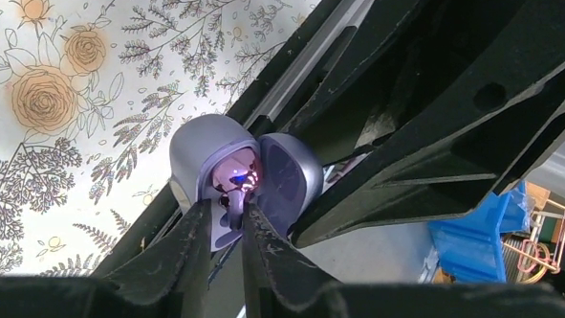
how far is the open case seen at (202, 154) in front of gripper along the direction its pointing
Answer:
6 mm
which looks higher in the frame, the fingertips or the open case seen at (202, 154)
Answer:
the open case seen at (202, 154)
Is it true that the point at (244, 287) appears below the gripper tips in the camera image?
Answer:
yes
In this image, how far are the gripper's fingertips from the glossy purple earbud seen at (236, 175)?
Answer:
17 mm
